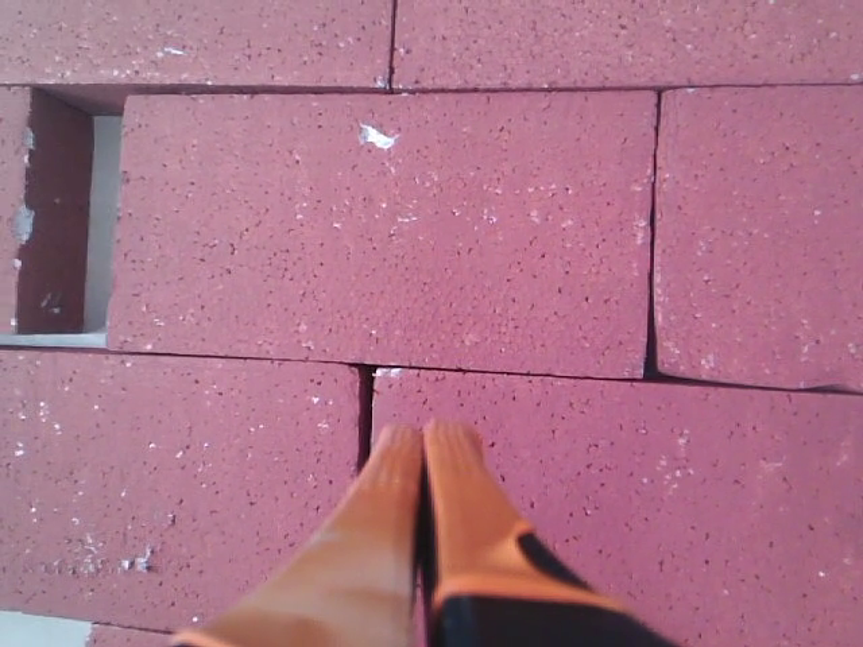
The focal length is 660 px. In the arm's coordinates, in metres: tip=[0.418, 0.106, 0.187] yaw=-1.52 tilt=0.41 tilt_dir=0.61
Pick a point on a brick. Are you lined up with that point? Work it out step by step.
Brick: at (759, 270)
Going straight down, the gripper lands at: (506, 368)
Error right in the image ~ 0.096 m
Error up in the image ~ 0.042 m
Image right, in the arm's axes = (cos(yaw), sin(yaw)) = (cos(-1.52), sin(-1.52)) = (0.051, -0.999)
Image up, in the arm's axes = (-sin(yaw), cos(yaw)) = (0.999, 0.051)
Move = error right * image right + error up * image up = 0.096 * (0.051, -0.999) + 0.042 * (0.999, 0.051) = (0.047, -0.094) m
Target = tip + move = (0.418, 0.106) + (0.047, -0.094) = (0.465, 0.012) m
Distance to move = sqrt(0.047**2 + (-0.094)**2) = 0.105 m
Lined up (within 0.02 m)? 0.105 >= 0.02, so no
